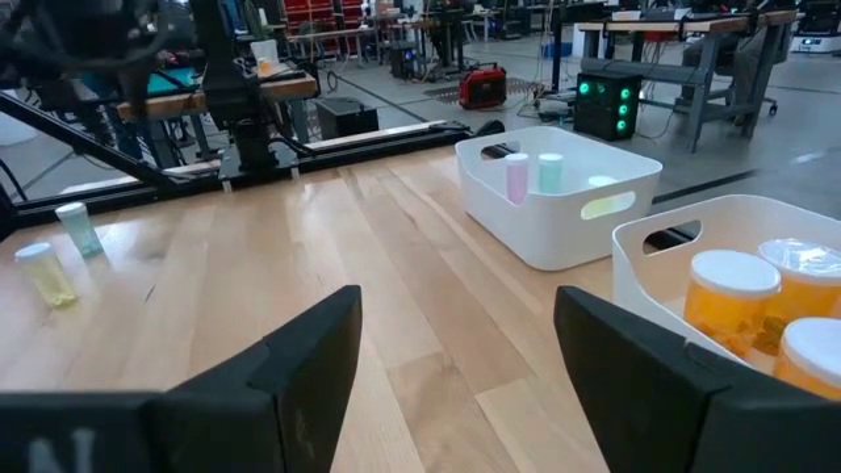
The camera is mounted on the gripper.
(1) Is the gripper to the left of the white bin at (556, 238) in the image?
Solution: yes
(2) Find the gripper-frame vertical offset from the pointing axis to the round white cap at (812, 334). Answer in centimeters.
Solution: Move the gripper 7cm down.
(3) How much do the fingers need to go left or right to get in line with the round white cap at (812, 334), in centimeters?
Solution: Around 19cm to the right.
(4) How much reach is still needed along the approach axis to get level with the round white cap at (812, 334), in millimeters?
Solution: It's 89mm.
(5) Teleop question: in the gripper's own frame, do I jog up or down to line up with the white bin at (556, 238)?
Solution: You'd move down.
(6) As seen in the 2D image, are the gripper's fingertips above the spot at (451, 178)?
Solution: No.
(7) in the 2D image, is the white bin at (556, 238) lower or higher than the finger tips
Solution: The white bin at (556, 238) is higher in the 2D image.
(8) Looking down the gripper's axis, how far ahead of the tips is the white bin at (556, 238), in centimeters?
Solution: Around 26cm forward.
